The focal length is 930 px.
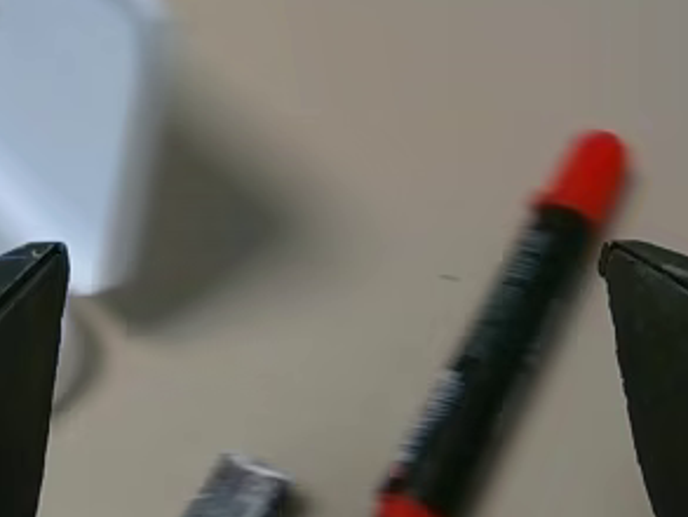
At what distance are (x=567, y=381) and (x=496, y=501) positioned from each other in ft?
0.12

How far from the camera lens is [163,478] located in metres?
0.22

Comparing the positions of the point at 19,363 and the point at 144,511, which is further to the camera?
the point at 144,511

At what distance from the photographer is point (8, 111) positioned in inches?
9.46

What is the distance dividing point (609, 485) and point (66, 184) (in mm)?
149

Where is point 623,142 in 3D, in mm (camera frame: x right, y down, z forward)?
(80, -34, 274)

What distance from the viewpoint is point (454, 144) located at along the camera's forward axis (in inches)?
10.80

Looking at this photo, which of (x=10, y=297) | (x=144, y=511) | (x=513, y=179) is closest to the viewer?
(x=10, y=297)

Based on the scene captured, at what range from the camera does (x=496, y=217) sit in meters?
0.26

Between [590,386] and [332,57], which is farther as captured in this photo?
[332,57]

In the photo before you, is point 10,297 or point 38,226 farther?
point 38,226

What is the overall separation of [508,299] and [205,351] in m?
0.08

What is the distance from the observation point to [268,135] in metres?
0.28

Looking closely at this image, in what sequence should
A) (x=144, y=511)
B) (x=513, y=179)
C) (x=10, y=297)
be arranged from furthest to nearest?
(x=513, y=179) → (x=144, y=511) → (x=10, y=297)

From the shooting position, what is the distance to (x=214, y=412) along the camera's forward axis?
0.754 feet

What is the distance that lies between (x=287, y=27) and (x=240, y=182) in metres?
0.06

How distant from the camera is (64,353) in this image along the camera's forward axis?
0.781 feet

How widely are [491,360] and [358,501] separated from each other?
45 mm

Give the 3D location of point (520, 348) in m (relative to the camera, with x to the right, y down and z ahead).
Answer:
(0.041, 0.021, 0.223)

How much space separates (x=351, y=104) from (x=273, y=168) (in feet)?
0.11

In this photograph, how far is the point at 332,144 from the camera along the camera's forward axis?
0.27 m

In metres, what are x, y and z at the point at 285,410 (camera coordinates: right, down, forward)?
(-0.015, 0.037, 0.230)

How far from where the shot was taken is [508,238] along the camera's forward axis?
257 mm
